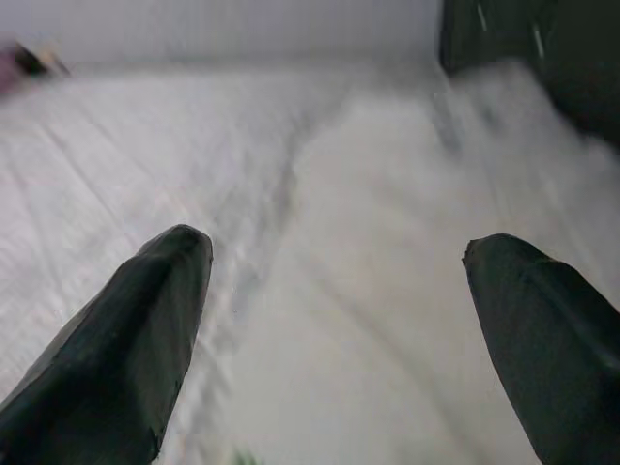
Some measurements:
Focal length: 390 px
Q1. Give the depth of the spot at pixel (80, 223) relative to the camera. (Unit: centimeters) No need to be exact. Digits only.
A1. 56

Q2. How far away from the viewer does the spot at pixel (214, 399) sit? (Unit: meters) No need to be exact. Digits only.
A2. 0.33

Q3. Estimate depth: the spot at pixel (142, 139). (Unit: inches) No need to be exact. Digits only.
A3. 31

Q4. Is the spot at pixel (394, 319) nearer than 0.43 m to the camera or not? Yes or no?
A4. Yes.

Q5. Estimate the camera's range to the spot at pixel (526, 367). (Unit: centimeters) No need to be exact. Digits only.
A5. 8

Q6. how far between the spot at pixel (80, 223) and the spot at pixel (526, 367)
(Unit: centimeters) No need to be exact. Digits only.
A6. 60

